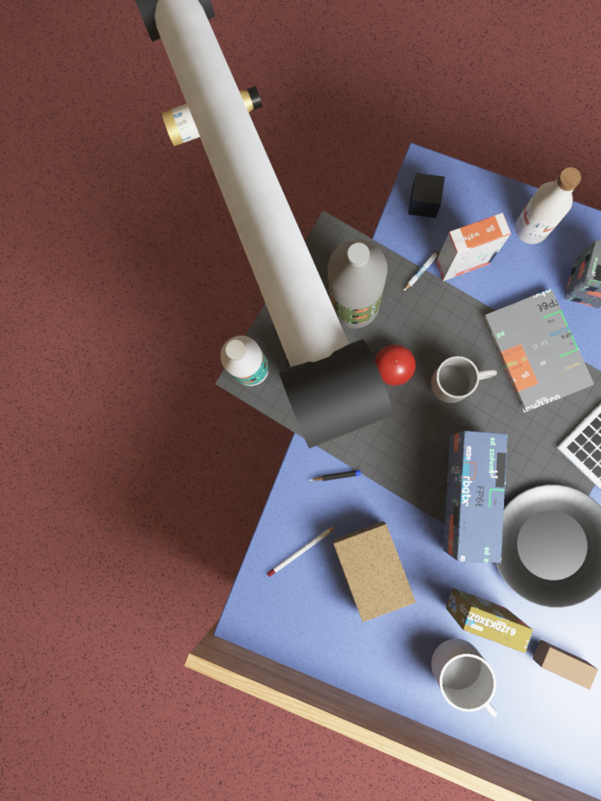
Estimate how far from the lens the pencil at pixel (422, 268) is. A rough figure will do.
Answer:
Around 4 ft.
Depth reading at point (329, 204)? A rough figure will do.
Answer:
Looks like 7 ft.
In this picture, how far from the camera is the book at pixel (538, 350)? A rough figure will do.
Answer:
That's 4 ft.
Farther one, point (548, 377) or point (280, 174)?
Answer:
Point (280, 174) sits farther back.
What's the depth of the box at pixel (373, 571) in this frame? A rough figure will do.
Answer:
4 ft or so.
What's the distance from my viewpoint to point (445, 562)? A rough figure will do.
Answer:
That's 4 ft.
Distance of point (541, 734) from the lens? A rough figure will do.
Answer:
4 ft from the camera.
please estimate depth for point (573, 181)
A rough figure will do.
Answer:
Point (573, 181) sits about 4 ft away.
